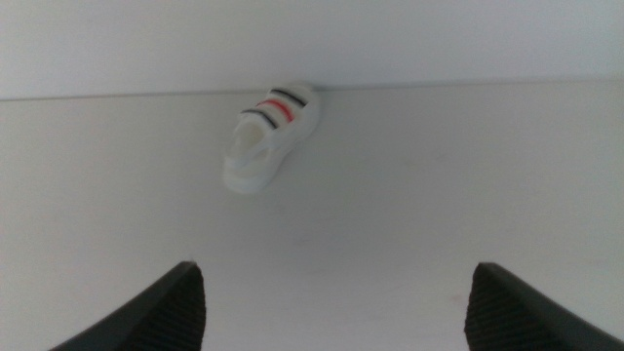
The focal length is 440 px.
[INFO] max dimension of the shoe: 5.0 inches
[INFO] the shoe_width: 2.3 inches
